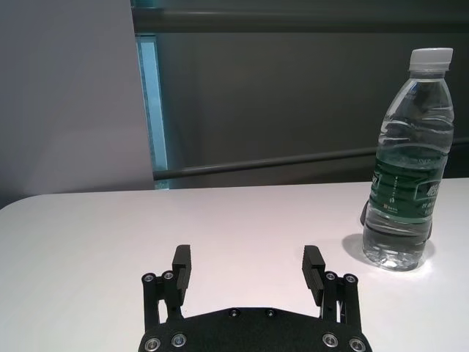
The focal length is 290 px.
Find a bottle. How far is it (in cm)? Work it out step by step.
Location: (415, 136)
Opposite edges: (385, 268), (436, 48)
Size in the image = sqrt((436 - 385)^2 + (268 - 48)^2) = 226 px
Real size ≈ 22.1 cm
Depth = focal length * real size / size in the image = 290 * 22.1 / 226 = 28.4 cm
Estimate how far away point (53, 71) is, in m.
0.465
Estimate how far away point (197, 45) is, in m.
0.775
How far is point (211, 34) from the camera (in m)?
0.772
